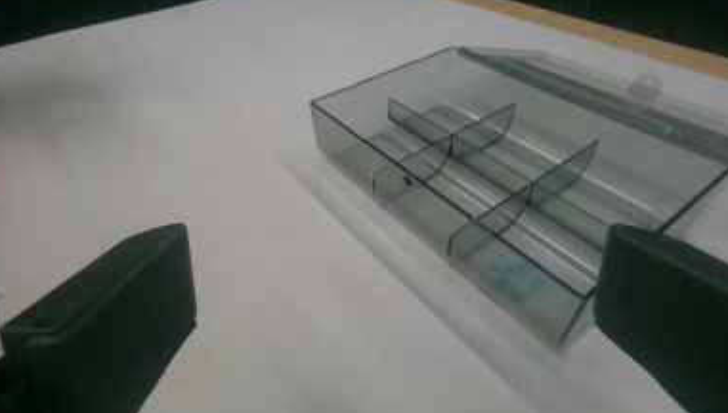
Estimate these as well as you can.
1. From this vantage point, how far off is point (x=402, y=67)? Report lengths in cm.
28.1 cm.
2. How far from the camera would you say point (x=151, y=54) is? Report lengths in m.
0.429 m.
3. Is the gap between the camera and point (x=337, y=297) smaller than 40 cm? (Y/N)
Y.
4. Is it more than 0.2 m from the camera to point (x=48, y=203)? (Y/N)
Y.
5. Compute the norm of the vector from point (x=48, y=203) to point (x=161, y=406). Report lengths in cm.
17.3 cm.
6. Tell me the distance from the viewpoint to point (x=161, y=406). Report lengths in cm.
16.2 cm.
